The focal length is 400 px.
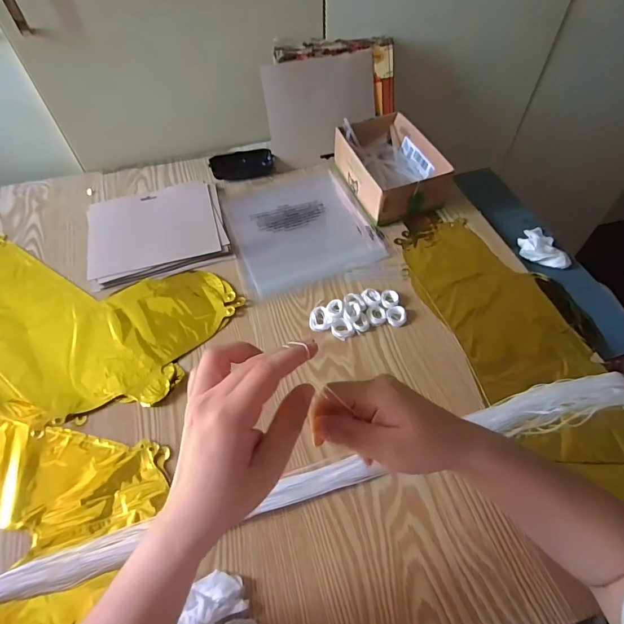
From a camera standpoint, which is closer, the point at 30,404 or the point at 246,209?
the point at 30,404

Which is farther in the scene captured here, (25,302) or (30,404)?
(25,302)

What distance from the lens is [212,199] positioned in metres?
0.673

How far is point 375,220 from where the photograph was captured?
631 millimetres

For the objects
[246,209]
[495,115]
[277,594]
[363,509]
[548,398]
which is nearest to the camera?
[277,594]

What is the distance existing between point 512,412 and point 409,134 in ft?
1.613

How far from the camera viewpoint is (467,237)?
624 mm

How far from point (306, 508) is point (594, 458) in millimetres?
318

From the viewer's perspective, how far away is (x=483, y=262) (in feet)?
1.926

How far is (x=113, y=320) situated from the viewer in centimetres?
54.1

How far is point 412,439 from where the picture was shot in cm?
25.8

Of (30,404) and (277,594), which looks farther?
(30,404)

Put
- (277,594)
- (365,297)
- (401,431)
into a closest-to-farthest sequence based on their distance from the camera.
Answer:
1. (401,431)
2. (277,594)
3. (365,297)

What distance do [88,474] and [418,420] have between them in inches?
14.34

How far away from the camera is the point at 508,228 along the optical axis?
642 millimetres

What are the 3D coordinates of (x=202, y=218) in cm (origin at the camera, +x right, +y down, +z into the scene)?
(-17.7, -15.2, 64.6)

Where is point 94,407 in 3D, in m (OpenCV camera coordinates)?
(-0.256, 0.112, 0.470)

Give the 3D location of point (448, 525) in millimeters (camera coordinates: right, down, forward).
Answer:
(135, 212, 396)

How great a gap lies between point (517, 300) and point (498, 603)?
0.352 m

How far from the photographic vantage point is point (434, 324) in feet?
1.749

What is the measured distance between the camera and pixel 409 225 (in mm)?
639

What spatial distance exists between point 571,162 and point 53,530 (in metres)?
1.647

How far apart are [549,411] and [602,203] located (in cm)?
139.6
